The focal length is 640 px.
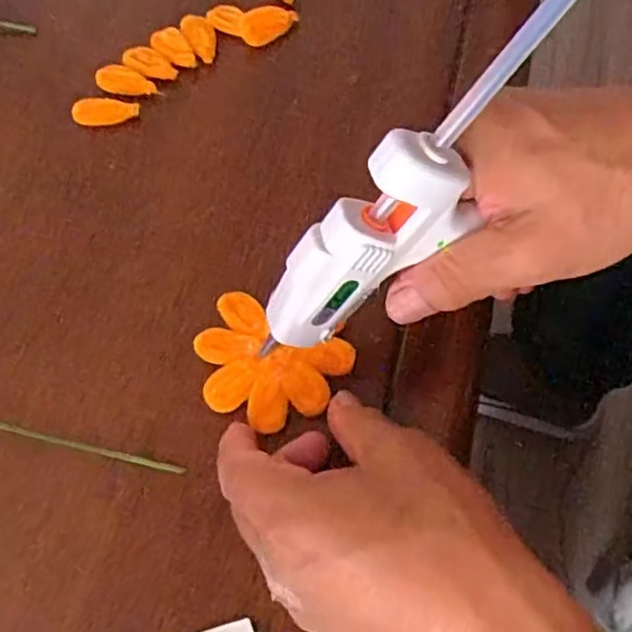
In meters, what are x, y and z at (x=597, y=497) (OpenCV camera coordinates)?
(0.314, 0.203, 0.717)

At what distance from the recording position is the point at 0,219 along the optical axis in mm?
395

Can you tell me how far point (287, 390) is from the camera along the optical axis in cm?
32.2

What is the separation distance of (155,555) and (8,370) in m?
0.132

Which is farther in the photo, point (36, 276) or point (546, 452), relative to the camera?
point (546, 452)

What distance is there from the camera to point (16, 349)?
1.169ft

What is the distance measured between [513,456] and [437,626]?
0.568 meters

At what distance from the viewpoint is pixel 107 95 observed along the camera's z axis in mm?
410

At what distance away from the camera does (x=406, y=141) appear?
230 mm

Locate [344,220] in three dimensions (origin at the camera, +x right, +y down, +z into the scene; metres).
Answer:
(0.011, -0.037, 0.249)

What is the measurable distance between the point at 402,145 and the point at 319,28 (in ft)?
1.096

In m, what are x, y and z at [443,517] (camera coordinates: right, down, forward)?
(0.044, 0.070, 0.222)

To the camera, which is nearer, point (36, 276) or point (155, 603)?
point (155, 603)

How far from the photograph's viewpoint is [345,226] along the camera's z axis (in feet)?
0.816

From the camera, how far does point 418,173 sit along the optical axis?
0.231m

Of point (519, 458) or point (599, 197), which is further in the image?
point (519, 458)

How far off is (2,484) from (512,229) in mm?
273

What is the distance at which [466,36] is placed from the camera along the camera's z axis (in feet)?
1.648

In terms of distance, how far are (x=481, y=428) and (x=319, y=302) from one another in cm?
54.2

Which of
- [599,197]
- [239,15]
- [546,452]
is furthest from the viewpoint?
[546,452]

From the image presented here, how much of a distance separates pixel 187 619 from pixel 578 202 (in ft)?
0.803

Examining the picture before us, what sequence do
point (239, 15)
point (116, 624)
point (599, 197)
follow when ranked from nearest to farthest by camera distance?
point (599, 197) < point (116, 624) < point (239, 15)

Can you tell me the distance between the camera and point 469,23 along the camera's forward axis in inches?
19.49
